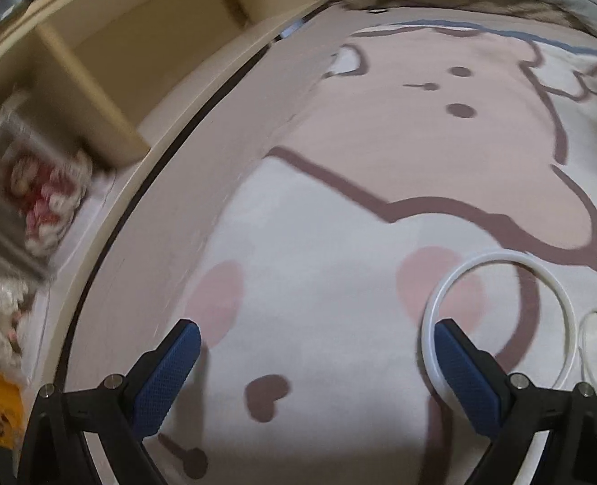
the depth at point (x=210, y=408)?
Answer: 4.3 in.
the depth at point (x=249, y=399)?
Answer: 4.3 in.
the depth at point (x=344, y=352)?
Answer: 4.4 in.
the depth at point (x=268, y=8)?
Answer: 24.9 in.
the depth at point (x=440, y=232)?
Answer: 5.0 in.
